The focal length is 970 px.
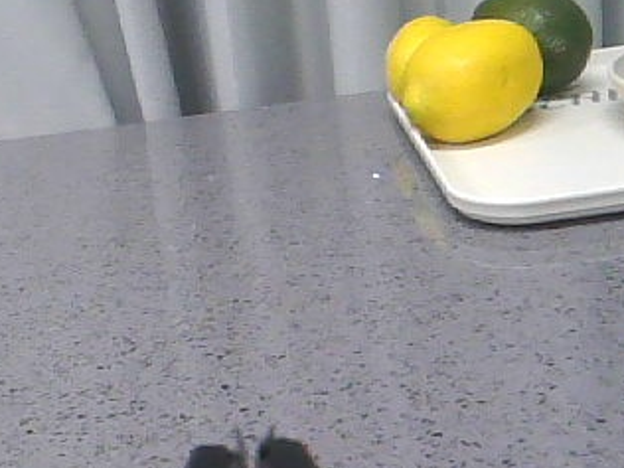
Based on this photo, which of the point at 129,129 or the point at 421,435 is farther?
the point at 129,129

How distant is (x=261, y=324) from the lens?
14.28 inches

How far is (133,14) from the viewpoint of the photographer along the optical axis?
0.683m

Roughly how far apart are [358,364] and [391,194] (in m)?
0.174

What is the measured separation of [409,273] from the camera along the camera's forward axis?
1.282 ft

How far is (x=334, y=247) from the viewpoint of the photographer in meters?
0.429

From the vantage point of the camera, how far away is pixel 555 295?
0.357 m

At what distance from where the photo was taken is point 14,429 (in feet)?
1.023

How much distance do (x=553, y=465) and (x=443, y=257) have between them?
0.150m

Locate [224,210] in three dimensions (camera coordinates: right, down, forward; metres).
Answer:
(-0.045, -0.012, 0.498)

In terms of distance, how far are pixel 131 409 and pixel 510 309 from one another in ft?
0.455

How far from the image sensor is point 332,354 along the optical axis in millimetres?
334

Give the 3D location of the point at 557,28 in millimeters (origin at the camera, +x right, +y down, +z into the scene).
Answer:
(141, -118, 580)

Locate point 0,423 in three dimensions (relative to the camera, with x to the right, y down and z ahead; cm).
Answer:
(-10.4, 6.4, 31.7)

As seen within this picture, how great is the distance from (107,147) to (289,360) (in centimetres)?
35.7

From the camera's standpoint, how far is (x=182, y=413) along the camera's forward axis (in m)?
0.309

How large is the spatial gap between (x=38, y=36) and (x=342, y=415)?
18.92 inches

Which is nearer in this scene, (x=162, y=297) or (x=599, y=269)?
(x=599, y=269)

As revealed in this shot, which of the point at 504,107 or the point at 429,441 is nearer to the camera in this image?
the point at 429,441

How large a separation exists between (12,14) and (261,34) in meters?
0.178

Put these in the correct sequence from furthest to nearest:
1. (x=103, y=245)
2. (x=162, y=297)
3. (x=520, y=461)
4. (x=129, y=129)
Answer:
(x=129, y=129), (x=103, y=245), (x=162, y=297), (x=520, y=461)

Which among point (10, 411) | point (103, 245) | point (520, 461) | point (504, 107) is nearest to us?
point (520, 461)

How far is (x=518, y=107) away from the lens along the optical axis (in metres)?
0.530
